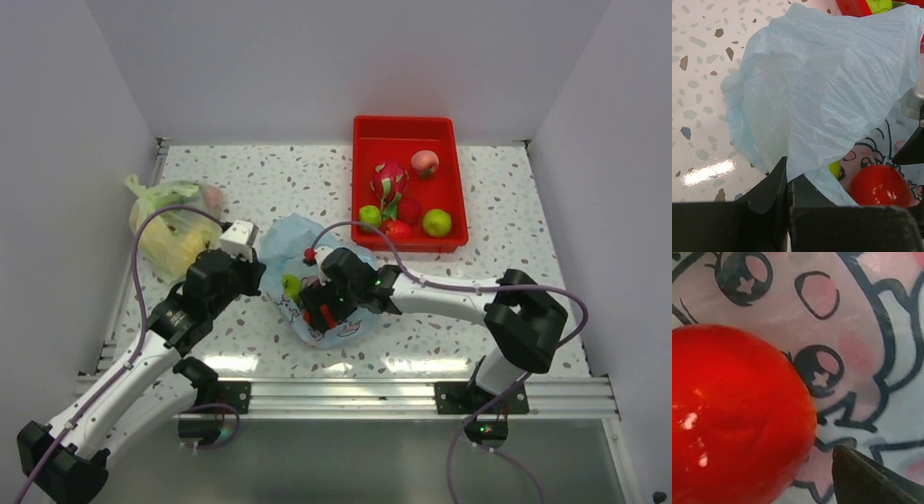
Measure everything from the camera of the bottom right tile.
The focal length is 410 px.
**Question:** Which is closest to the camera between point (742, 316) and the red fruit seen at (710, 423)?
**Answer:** Of point (742, 316) and the red fruit seen at (710, 423), the shallower in depth is the red fruit seen at (710, 423).

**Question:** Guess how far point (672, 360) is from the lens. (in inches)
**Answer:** Along the camera's viewing axis, point (672, 360) is 5.4 in out.

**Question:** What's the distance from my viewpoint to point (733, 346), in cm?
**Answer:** The camera is separated from point (733, 346) by 14.4 cm.

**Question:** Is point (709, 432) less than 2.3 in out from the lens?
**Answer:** No

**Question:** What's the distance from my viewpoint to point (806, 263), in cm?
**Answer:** Point (806, 263) sits 17.4 cm from the camera.

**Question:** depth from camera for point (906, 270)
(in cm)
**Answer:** The camera is separated from point (906, 270) by 17.2 cm.

